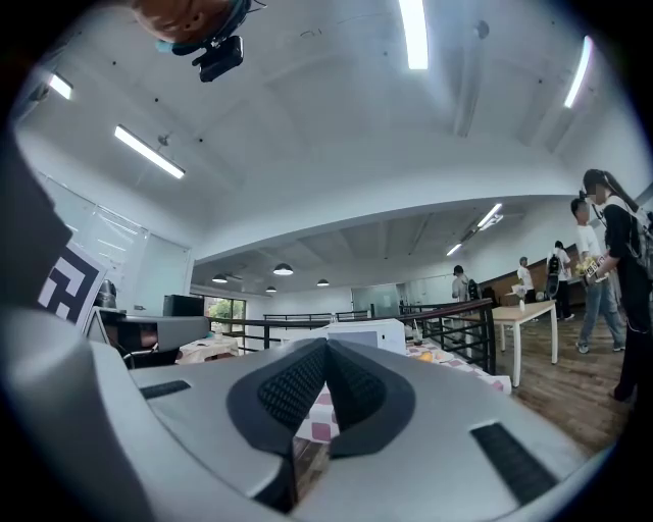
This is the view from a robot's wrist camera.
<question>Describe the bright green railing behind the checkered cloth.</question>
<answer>The railing is black or dark, not bright green.</answer>
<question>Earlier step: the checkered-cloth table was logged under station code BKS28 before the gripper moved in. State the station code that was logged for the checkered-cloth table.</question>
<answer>The checkered-cloth table was logged under station code BKS28.</answer>
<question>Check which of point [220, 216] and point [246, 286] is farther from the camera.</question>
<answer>Point [246, 286] is the more distant one.</answer>
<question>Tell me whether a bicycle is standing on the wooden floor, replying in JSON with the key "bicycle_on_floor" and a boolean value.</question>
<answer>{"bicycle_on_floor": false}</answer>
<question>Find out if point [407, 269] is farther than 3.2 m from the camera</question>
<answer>yes</answer>
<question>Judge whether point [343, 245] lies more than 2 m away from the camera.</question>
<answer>yes</answer>
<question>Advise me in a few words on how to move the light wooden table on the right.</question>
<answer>Clear its top, then lift evenly.</answer>
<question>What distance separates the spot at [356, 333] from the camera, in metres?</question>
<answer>Depth: 0.80 m.</answer>
